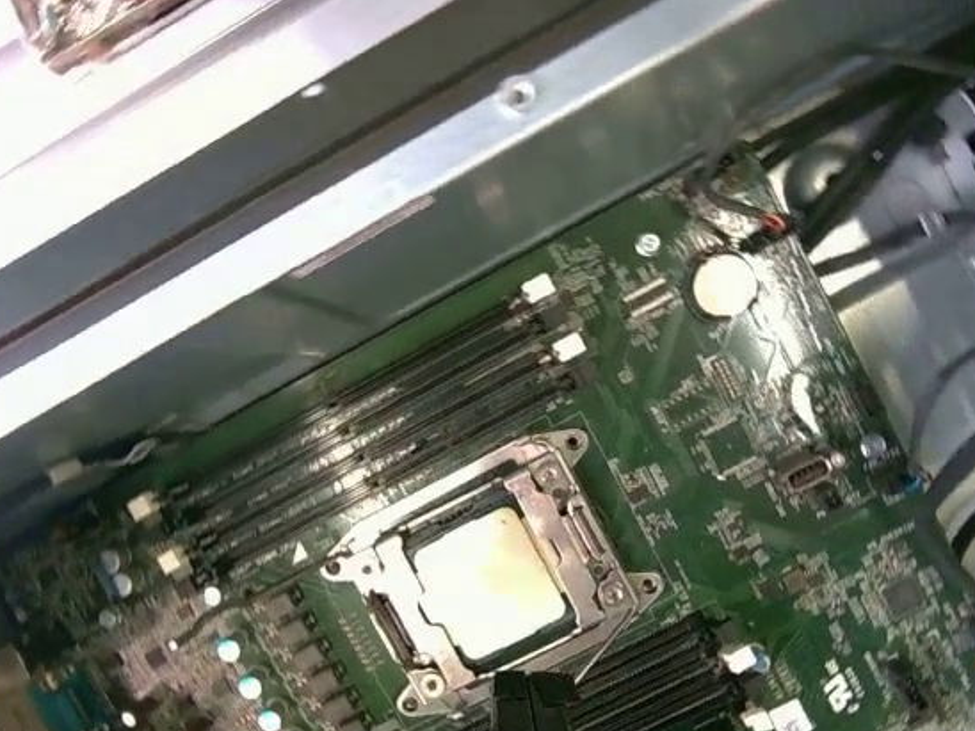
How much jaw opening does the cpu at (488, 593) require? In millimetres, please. About 43 millimetres, judging by the image.
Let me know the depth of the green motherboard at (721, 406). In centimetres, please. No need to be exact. 24 centimetres, roughly.
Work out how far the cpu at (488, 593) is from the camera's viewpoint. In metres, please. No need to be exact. Depth: 0.24 metres.
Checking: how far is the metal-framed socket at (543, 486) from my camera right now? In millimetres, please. Somewhere near 238 millimetres.
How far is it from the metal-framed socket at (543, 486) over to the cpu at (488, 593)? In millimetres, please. My estimate is 41 millimetres.
